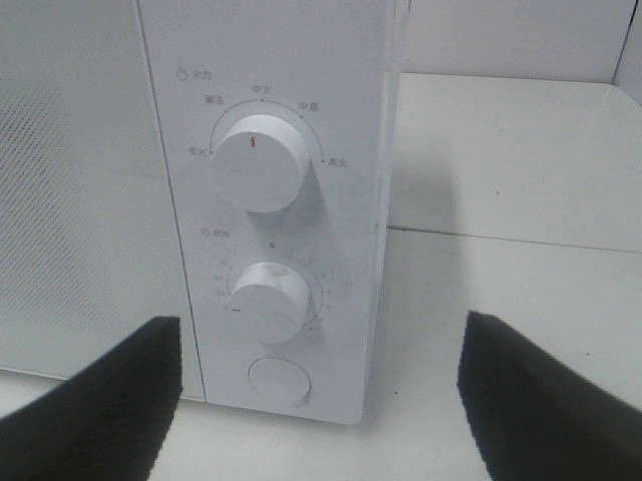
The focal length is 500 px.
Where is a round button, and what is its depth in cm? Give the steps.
Location: (262, 155)
Edges: (239, 205), (282, 119)
Size in the image = sqrt((282 - 239)^2 + (205 - 119)^2) = 96 px
Actual size ≈ 3.9 cm
Depth = focal length * actual size / size in the image = 500 * 3.9 / 96 = 20.3 cm
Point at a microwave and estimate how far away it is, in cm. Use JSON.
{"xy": [195, 145], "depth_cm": 21.4}
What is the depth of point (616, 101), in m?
0.88
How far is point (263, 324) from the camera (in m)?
0.24
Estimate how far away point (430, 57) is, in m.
0.96
